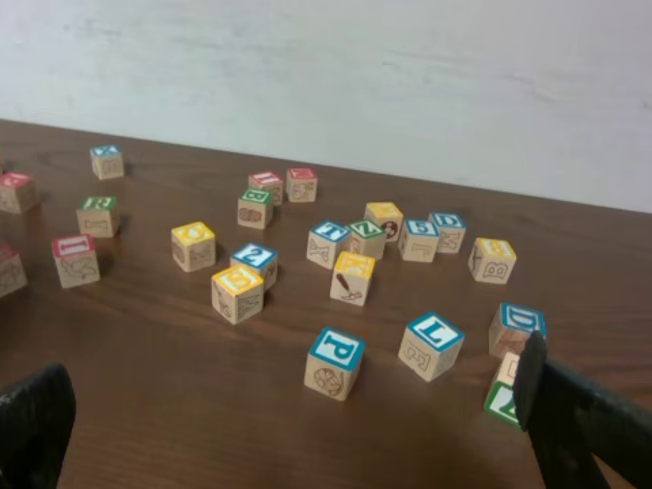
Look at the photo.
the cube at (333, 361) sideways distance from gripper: Right by 2.5 centimetres
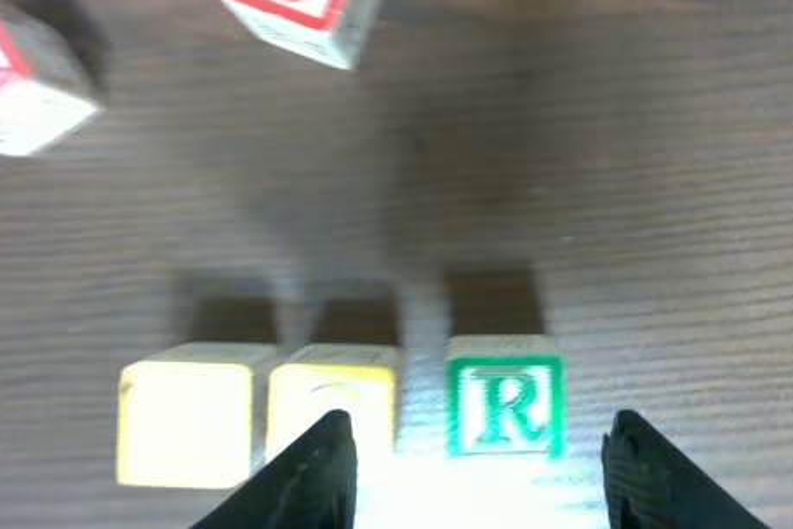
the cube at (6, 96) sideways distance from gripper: Left by 11.7 centimetres
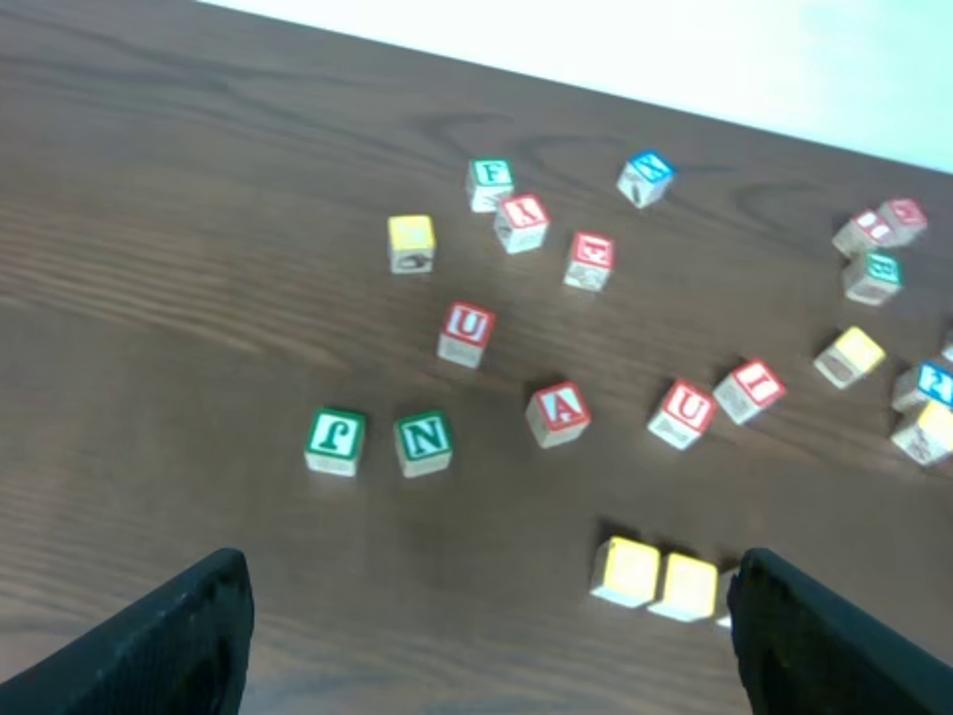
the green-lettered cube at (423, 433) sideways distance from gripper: Left by 3.9 centimetres
